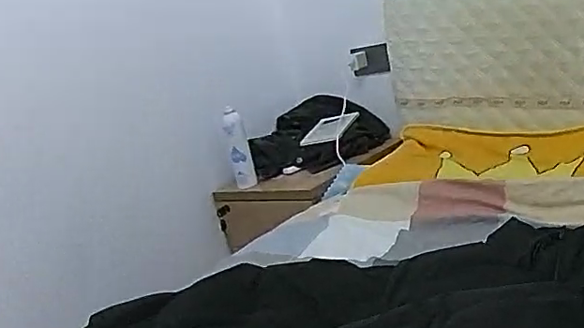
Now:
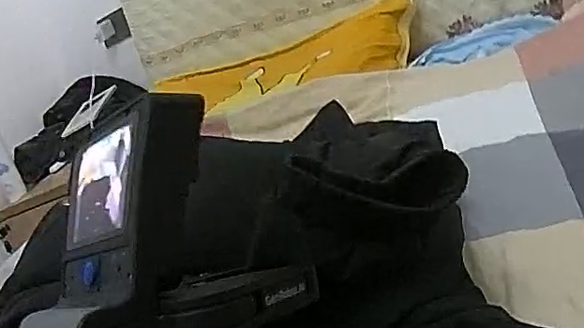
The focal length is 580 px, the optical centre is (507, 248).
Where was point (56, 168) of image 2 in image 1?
[291, 171]
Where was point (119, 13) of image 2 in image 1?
[379, 49]
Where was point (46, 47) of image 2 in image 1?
[292, 56]
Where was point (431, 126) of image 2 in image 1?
out of view
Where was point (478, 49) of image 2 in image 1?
out of view
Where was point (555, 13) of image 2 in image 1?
out of view
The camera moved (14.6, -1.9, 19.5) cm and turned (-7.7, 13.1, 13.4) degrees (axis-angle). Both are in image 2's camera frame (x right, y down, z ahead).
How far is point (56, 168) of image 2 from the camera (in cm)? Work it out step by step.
Same point in image 1: (291, 171)
Lens distortion: too large to triangulate
Depth: about 108.4 cm
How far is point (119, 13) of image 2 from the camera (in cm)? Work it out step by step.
Same point in image 1: (379, 49)
Lens distortion: too large to triangulate
Depth: about 116.3 cm
